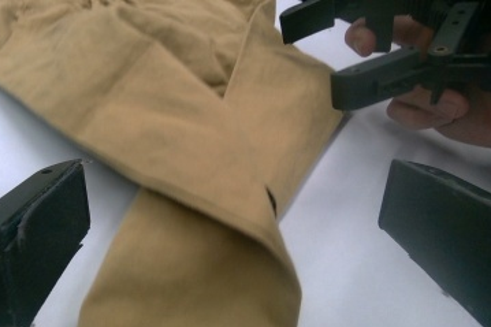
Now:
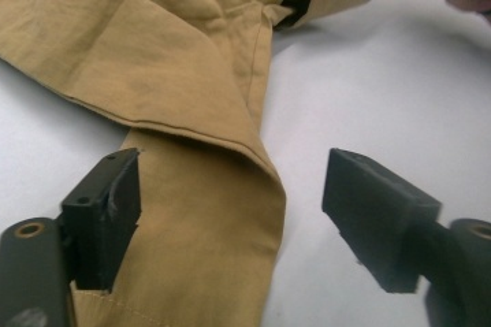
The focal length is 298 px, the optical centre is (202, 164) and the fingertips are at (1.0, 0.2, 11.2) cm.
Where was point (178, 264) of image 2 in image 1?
out of view
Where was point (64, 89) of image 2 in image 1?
[75, 134]
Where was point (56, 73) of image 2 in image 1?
[69, 115]
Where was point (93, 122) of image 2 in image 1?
[105, 176]
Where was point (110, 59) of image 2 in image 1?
[126, 105]
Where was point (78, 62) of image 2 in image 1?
[93, 106]
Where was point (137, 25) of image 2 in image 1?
[158, 73]
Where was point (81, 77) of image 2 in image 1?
[94, 121]
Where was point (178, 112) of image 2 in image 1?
[192, 176]
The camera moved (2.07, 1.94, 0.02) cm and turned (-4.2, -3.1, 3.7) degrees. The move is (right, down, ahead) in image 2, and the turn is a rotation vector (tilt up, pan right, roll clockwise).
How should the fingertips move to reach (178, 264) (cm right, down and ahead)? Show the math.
Match in image 1: out of view, so can't triangulate
Depth by eye ≈ 10.5 cm
Right of the camera = (x − centre x) × depth ÷ focal length = (178 − 202) × 10.5 ÷ 298 = -0.8 cm
Down from the camera = (y − centre y) × depth ÷ focal length = (264 − 164) × 10.5 ÷ 298 = 3.5 cm
From the fingertips = (right, down, depth) − fingertips = (-0.8, 3.5, 10.5) − (1.0, 0.2, 11.2) = (-1.8, 3.3, -0.7) cm
Would the fingertips close on that exact spot? no
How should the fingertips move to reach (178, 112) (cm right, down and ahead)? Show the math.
Match in image 1: (192, 176)
Lens distortion: small
Without the rotation = (192, 176) rotated by (4.2, 3.1, -3.7) degrees = (208, 154)
Parallax in y = 154 − 112 = 42 px
Pixels from centre = 154 − 164 = -10 px
Depth = (focal length × move down − pixels from centre × move ahead) ÷ parallax = (298 × 1.94 − (-10) × 0.02) ÷ 42 = (578.12 − (-0.2)) ÷ 42 = 578.32 ÷ 42 = 13.8 cm
Right of the camera = (x − centre x) × depth ÷ focal length = (178 − 202) × 13.8 ÷ 298 = -1.1 cm
Down from the camera = (y − centre y) × depth ÷ focal length = (112 − 164) × 13.8 ÷ 298 = -2.4 cm
From the fingertips = (right, down, depth) − fingertips = (-1.1, -2.4, 13.8) − (1.0, 0.2, 11.2) = (-2.1, -2.6, 2.6) cm
Would the fingertips close on that exact spot? no
